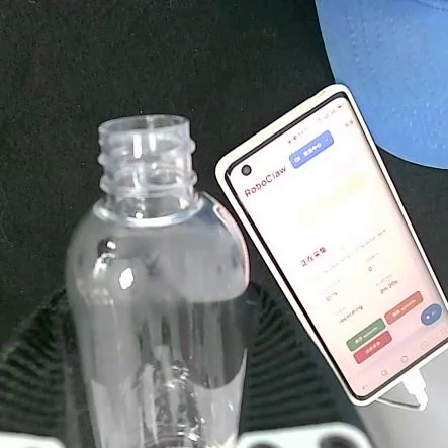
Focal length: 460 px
What would you say the width of the phone at [338, 244] is?
Options: 75mm | 110mm
=> 75mm
Estimate depth: the blue cap at [419, 71].
Options: 208mm | 100mm | 48mm | 435mm
=> 208mm
